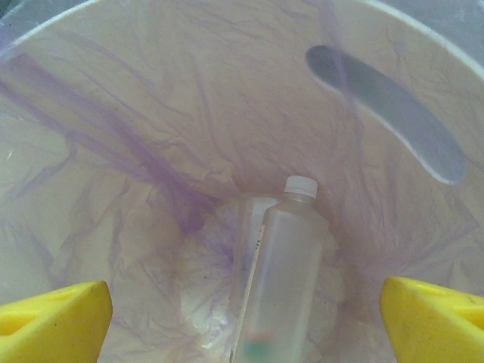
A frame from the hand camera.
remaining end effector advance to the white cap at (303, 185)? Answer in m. 0.17 m
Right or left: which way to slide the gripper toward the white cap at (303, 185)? Right
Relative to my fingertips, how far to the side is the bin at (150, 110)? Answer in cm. Left by 6 cm
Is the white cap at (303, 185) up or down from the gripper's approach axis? Down
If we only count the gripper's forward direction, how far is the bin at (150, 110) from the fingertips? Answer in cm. 13 cm
